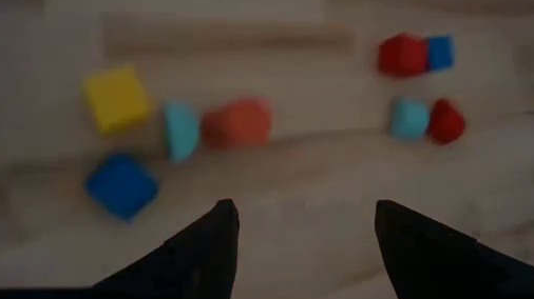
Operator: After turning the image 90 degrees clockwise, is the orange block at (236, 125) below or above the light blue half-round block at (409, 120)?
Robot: above
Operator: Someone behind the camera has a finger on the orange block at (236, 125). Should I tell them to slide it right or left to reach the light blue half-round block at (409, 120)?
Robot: right
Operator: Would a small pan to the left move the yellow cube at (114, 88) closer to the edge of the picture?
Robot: no
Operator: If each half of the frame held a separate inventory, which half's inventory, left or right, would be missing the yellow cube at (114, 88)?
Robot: right
